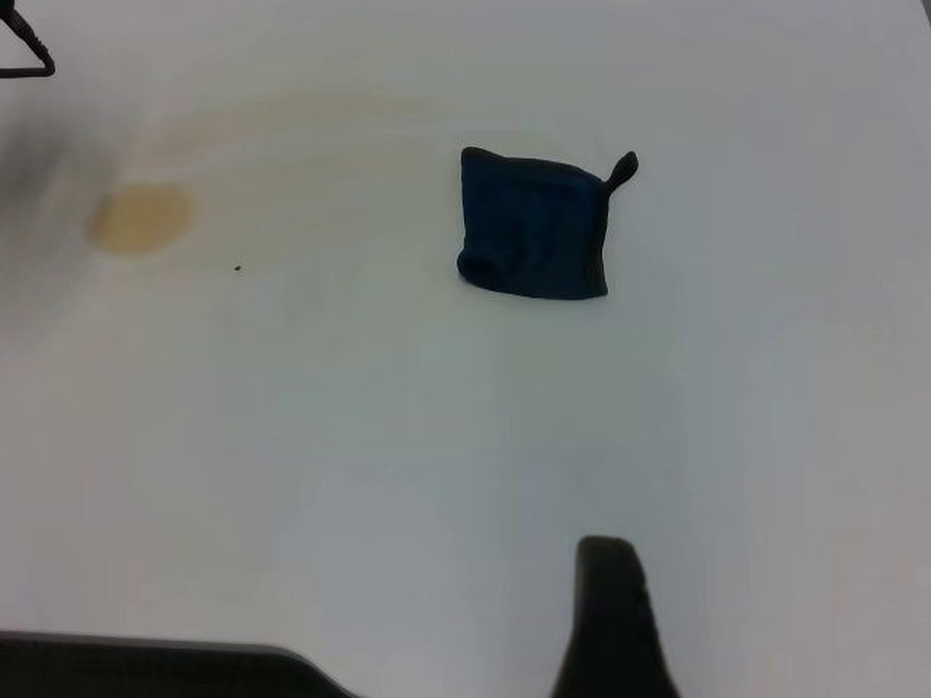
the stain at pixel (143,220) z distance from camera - 24 inches
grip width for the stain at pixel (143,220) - 3 inches
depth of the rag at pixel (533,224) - 24 inches
